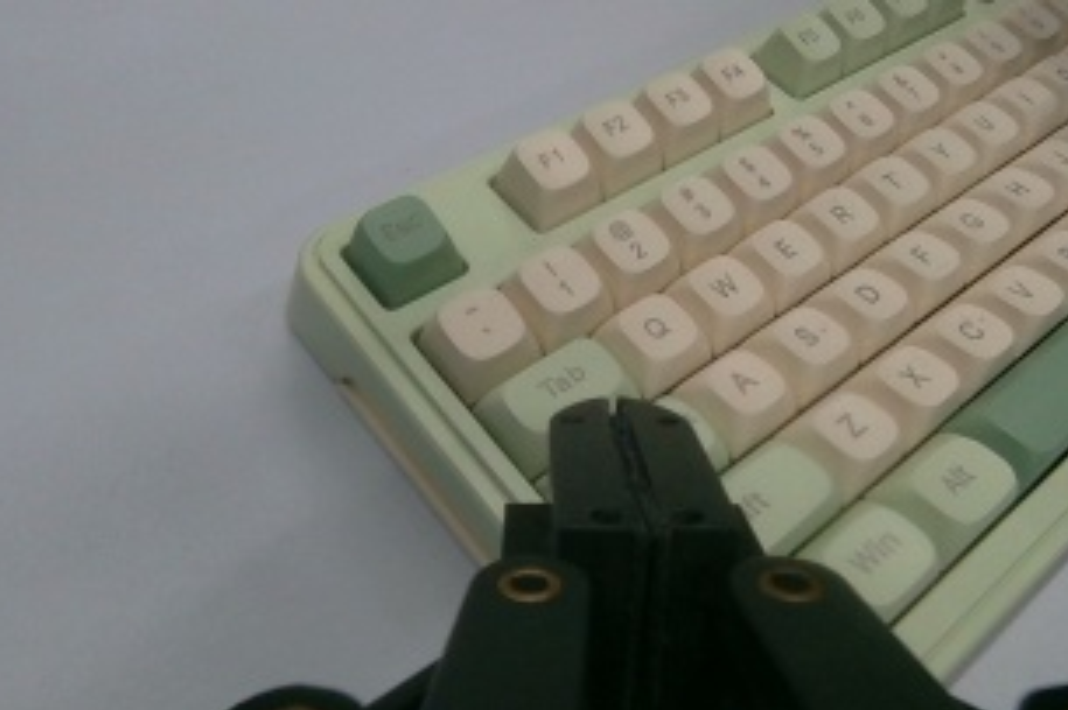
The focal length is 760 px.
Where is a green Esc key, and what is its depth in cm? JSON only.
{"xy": [400, 253], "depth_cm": 14.8}
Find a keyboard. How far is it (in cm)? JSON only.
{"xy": [891, 243], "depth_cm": 17.0}
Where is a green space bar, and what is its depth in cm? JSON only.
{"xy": [1048, 396], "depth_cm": 14.5}
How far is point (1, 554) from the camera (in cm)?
15.1
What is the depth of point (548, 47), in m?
0.258
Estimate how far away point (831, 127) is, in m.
0.183
